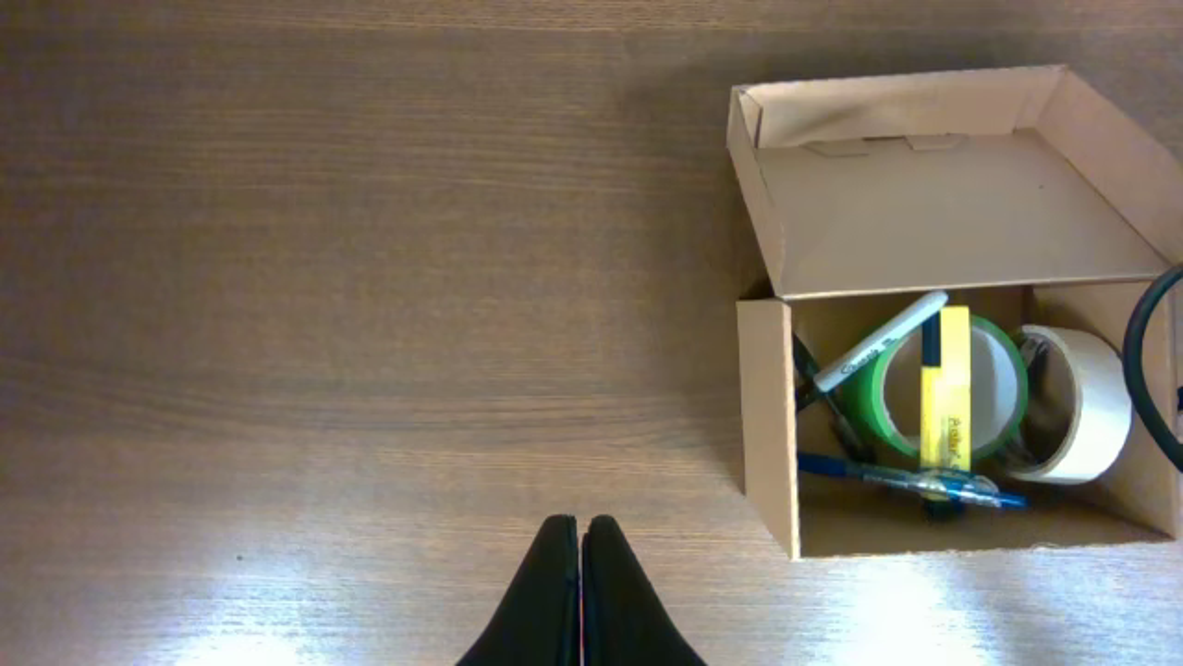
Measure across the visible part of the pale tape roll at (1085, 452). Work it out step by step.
Actual span ~ 8.4 cm
Edges: (1066, 483), (1080, 331)
Span in the image = sqrt((1080 - 1066)**2 + (483 - 331)**2) = 153 px
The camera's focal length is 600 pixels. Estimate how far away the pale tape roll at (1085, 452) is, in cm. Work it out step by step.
Depth = focal length * actual span / span in the image = 600 * 8.4 / 153 = 32.9 cm
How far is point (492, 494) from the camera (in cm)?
40.9
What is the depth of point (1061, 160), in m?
0.350
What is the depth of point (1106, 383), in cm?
31.4
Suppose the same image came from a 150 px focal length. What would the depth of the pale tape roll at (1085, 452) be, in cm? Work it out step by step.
Depth = focal length * actual span / span in the image = 150 * 8.4 / 153 = 8.2 cm
